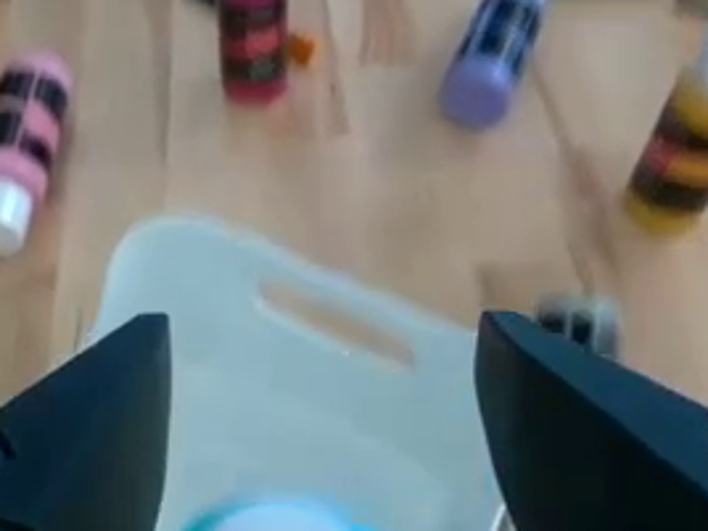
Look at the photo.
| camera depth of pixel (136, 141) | 15.8 inches. |
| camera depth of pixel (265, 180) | 15.5 inches. |
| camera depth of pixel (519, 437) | 3.8 inches. |
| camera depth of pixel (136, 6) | 18.1 inches. |
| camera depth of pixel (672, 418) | 3.1 inches. |
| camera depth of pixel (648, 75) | 17.7 inches. |
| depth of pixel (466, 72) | 15.7 inches. |
